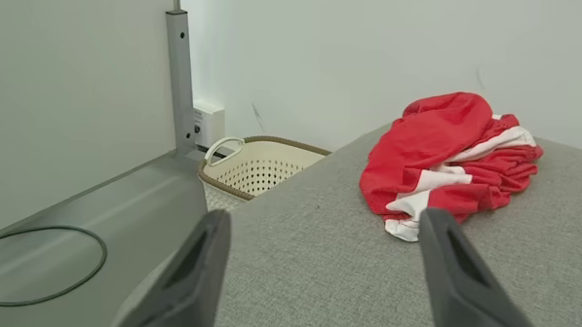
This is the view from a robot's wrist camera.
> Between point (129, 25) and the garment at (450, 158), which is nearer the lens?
the garment at (450, 158)
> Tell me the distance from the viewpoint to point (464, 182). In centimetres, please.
33.9 cm
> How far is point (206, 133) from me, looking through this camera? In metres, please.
1.023 m
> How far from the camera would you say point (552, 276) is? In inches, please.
11.5 in
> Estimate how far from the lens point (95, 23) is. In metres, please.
0.804 m
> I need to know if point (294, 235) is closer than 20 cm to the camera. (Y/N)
N
